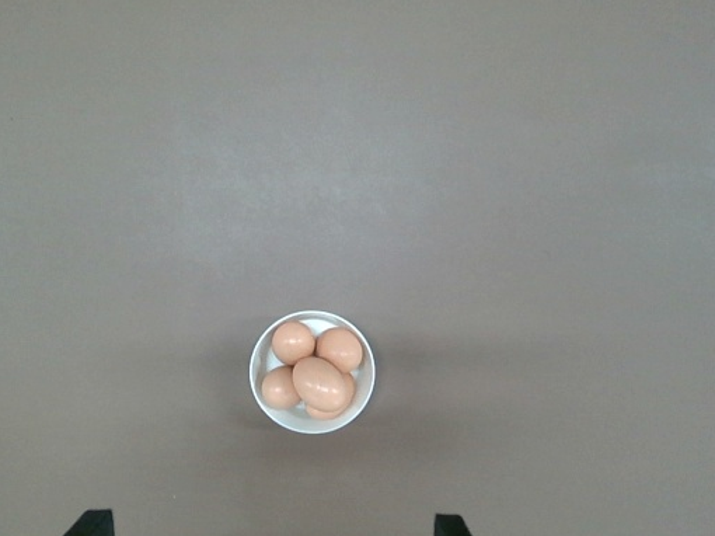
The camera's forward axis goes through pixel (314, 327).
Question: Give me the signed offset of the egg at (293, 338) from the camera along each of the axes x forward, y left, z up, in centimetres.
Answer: (50.9, 2.0, -1.0)

